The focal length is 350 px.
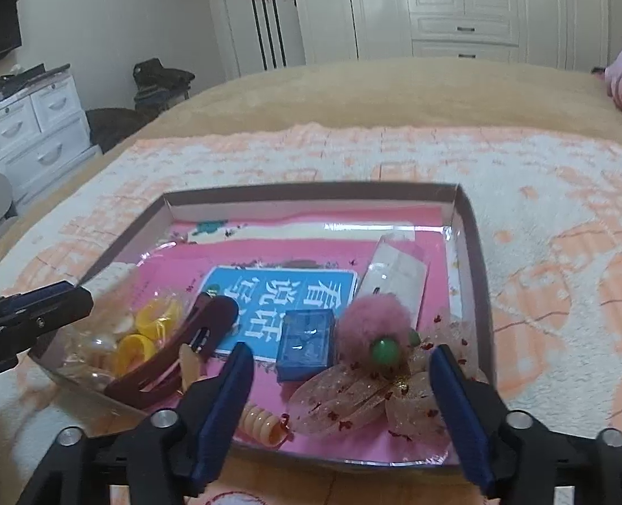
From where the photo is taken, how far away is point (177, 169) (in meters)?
0.51

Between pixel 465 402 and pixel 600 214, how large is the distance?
302 mm

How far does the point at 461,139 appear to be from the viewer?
434mm

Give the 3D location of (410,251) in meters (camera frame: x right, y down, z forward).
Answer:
(0.078, -0.001, 0.264)

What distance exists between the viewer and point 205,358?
207 mm

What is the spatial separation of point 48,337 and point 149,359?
0.12 metres

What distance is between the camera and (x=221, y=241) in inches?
12.65

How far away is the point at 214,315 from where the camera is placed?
8.45 inches

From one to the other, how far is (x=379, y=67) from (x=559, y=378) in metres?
1.22

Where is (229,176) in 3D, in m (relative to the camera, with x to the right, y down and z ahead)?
(-0.107, -0.099, 0.439)

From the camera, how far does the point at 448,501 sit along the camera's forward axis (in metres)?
0.12

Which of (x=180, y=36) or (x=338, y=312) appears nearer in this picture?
(x=338, y=312)

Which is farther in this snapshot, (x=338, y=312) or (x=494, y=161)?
(x=494, y=161)

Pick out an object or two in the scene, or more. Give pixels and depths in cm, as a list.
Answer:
- tray (475, 254): 20.5 cm

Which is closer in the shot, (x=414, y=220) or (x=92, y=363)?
(x=92, y=363)

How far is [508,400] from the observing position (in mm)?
150

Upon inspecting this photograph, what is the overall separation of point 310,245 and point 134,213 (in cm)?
26.7

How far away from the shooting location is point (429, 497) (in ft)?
0.40
